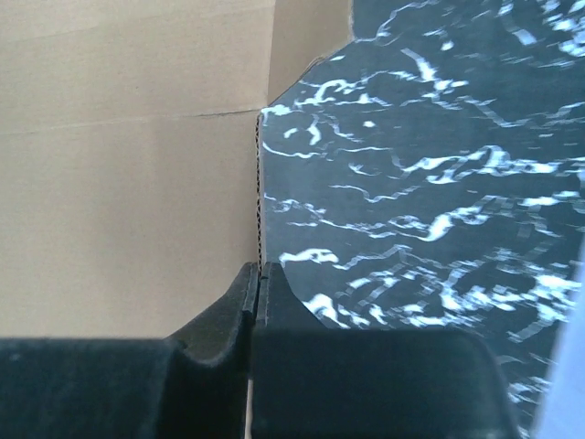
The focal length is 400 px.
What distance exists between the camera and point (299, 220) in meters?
0.351

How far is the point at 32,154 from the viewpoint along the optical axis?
284 mm

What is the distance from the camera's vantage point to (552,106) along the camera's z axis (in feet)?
1.211

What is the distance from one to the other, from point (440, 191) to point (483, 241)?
0.075m

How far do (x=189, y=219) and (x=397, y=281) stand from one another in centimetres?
21.9

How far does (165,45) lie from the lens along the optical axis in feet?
0.847

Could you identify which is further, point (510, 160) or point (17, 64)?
point (510, 160)

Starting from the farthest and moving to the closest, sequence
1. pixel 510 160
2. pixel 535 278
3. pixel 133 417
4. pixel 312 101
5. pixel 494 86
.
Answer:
1. pixel 535 278
2. pixel 510 160
3. pixel 494 86
4. pixel 312 101
5. pixel 133 417

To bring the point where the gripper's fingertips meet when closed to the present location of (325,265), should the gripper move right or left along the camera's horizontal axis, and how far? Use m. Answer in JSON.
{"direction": "right", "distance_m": 0.042}

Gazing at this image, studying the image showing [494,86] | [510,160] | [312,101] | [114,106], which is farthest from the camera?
[510,160]

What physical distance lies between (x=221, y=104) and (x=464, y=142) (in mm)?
226

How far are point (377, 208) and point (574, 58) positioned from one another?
0.222 meters

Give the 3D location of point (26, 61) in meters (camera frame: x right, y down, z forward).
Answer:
(-0.185, -0.110, 0.270)

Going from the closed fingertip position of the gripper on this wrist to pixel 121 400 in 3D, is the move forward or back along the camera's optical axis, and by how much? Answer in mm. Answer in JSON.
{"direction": "back", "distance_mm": 119}

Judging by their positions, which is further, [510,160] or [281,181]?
[510,160]

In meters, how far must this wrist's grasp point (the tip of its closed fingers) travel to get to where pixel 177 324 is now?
0.147

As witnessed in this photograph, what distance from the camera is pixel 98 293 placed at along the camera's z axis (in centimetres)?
28.8

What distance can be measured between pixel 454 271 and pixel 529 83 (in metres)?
0.184

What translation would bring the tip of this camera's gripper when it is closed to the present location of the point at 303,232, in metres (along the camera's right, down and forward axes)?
(0.022, -0.007, 0.205)

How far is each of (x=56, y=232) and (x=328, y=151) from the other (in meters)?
0.224

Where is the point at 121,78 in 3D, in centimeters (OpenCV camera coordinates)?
(-11.5, -9.4, 26.1)

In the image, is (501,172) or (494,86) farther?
(501,172)

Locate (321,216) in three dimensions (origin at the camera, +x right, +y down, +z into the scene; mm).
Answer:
(25, -3, 353)

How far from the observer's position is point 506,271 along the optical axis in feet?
1.345

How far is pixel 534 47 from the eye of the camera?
0.350 m

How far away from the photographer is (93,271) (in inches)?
11.28

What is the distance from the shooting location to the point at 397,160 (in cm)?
35.3
